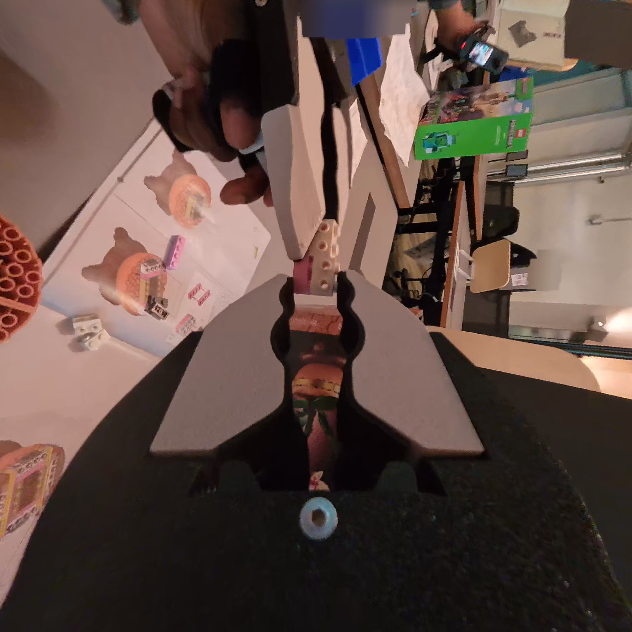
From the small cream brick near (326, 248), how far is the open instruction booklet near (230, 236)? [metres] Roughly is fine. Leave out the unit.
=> 0.25
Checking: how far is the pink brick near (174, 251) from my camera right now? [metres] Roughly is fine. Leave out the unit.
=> 0.29
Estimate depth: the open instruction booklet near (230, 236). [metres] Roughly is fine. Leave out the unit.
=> 0.35
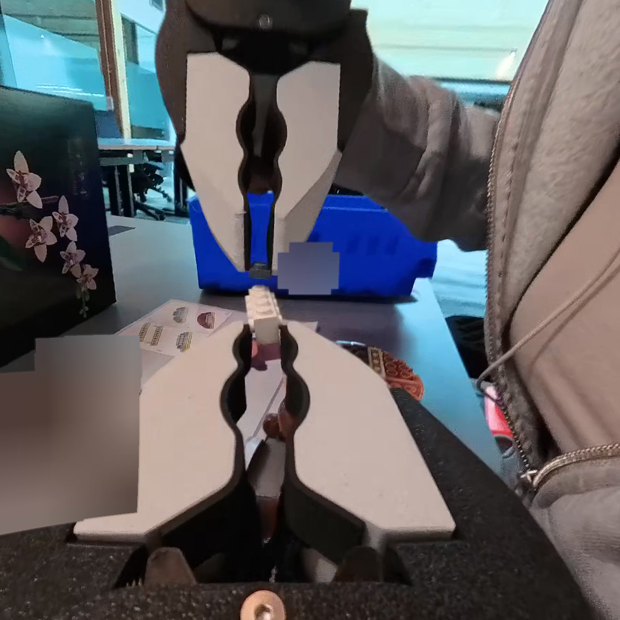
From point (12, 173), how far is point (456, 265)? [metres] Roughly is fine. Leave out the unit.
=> 2.70
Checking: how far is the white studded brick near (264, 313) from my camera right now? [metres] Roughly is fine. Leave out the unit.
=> 0.13
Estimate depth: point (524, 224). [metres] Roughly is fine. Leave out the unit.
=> 0.24
